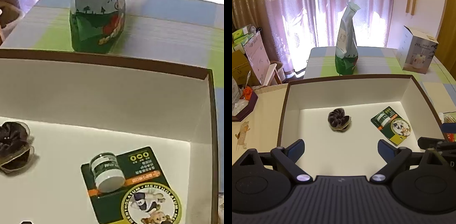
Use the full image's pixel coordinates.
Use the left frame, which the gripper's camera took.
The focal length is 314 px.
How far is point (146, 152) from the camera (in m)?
0.374
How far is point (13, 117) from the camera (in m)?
0.419
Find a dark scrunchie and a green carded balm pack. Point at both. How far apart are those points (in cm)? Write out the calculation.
Dark scrunchie: at (8, 146), depth ≈ 35.0 cm
Green carded balm pack: at (129, 194), depth ≈ 34.2 cm
Gap in the image plane ≈ 14.7 cm
Depth gap = 35.0 - 34.2 = 0.8 cm
Total distance = √(gap in the image plane² + depth gap²) = √(14.7² + 0.8²) = 14.7 cm
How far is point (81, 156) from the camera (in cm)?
37.8
